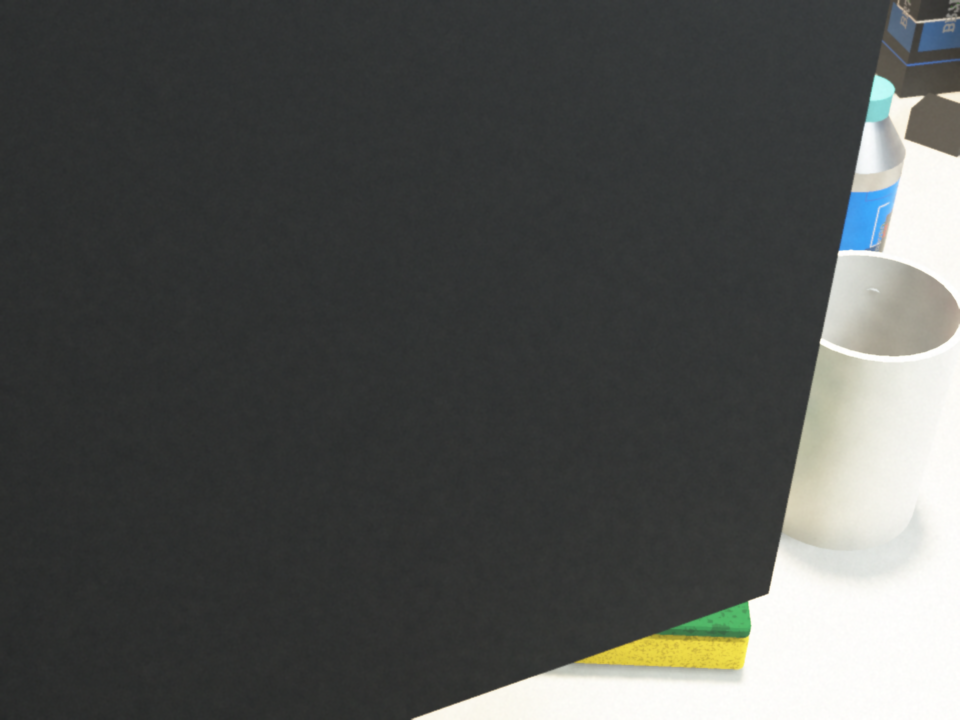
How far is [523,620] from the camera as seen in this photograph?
0.43 meters

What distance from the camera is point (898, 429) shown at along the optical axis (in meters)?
0.56

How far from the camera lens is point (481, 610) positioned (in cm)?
42.0

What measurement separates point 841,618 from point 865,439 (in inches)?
3.15

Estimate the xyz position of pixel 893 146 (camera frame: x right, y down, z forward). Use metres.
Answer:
(0.220, -0.114, 0.710)

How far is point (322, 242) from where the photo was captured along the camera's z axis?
12.27 inches

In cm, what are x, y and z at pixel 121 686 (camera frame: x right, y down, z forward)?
(-10.1, 9.2, 37.5)

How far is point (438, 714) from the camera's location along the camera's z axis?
1.777 ft

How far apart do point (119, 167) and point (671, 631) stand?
13.36 inches

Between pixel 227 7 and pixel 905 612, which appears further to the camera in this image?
pixel 905 612

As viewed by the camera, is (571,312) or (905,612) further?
(905,612)

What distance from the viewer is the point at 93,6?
0.26 m

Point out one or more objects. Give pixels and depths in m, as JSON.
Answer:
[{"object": "mug", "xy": [873, 402], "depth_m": 0.552}]

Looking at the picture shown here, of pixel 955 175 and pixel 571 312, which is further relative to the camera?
pixel 955 175

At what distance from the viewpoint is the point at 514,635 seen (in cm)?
43.4

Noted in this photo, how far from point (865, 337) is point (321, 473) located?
0.35 meters

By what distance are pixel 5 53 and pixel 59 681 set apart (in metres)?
0.18

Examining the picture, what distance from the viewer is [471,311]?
0.34 meters
